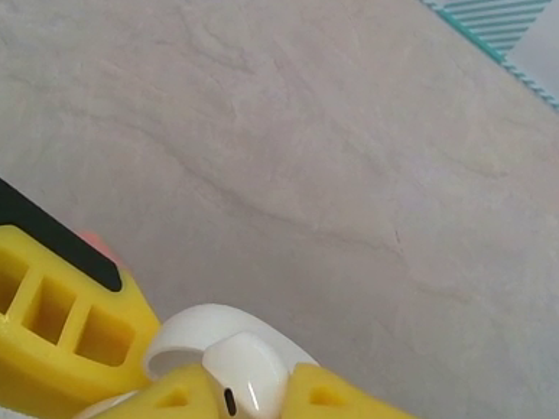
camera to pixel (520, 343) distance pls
43.0 centimeters
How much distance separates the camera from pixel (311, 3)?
56.9 centimeters
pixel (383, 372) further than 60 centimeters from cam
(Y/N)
N
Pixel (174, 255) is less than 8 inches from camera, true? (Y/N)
N
